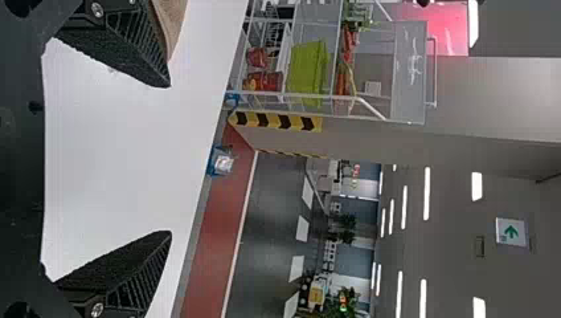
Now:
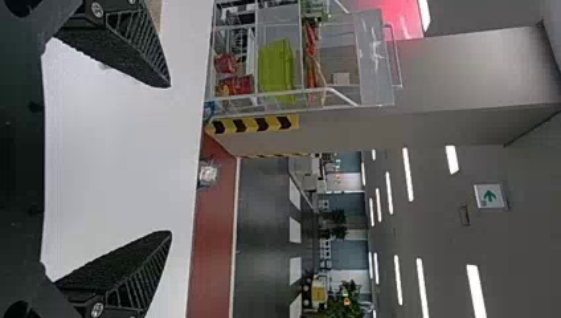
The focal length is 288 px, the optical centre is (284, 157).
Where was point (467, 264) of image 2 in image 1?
[474, 297]
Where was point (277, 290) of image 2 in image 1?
[276, 285]
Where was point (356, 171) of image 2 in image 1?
[374, 179]
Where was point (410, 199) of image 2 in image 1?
[425, 218]
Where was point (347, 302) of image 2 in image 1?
[343, 309]
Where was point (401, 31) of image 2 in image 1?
[445, 46]
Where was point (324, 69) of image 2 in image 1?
[357, 76]
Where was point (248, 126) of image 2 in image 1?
[270, 121]
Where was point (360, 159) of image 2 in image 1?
[380, 168]
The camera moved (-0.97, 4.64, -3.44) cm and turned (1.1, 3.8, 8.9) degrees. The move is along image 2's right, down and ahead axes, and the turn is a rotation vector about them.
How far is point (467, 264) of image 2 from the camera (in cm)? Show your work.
In image 1: (474, 297)
Lens distortion: small
Corrected for the turn = (474, 297) rotated by (-1.1, -3.8, -8.9) degrees = (468, 269)
Shift in y = 269 - 264 = 5 px, too small to triangulate
Depth by eye ≈ 365.6 cm
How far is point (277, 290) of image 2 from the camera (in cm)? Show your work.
In image 1: (276, 285)
Lens distortion: small
Corrected for the turn = (276, 285) rotated by (-1.1, -3.8, -8.9) degrees = (277, 293)
Shift in y = 293 - 290 = 3 px, too small to triangulate
Depth by eye ≈ 479.0 cm
